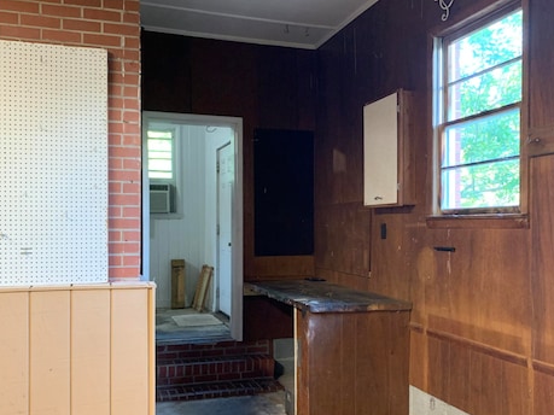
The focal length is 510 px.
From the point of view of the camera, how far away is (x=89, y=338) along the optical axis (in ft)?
8.31

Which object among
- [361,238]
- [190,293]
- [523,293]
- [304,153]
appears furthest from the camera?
[190,293]

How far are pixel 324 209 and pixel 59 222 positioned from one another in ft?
8.22

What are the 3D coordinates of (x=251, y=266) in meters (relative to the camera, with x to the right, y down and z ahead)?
(-0.23, 0.53, 4.61)

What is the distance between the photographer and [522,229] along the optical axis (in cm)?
239

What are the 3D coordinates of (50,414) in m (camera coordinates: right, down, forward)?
(-1.10, 1.01, 2.46)

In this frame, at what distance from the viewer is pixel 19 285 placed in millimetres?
2539

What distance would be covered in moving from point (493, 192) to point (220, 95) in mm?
2714

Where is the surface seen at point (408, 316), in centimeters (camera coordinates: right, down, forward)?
(83, 69, 322)

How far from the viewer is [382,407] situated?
3.15 m

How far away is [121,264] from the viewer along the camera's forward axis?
9.07ft

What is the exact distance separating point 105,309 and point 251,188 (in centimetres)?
229

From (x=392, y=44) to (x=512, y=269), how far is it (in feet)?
5.93

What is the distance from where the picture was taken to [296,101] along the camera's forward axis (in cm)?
481

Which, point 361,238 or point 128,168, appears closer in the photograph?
point 128,168

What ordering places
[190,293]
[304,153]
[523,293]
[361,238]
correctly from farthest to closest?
[190,293], [304,153], [361,238], [523,293]

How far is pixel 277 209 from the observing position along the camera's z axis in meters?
4.70

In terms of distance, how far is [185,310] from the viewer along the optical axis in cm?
641

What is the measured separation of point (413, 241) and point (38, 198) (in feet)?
7.14

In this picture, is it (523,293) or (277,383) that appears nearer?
(523,293)

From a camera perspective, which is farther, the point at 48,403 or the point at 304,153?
the point at 304,153

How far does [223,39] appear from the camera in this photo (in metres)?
4.62

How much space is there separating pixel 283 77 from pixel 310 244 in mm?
1556
